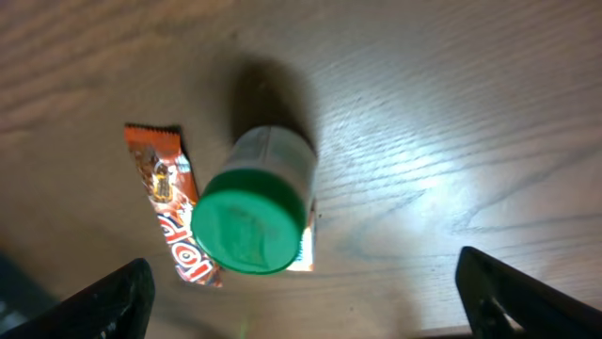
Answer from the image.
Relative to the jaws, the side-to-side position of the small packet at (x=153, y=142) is 11.7 cm left.
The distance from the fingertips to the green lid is 8.0 cm.
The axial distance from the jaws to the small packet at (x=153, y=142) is 15.9 cm.
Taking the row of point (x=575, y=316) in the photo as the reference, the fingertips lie above it.
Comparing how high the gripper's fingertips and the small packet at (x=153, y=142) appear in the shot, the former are lower.
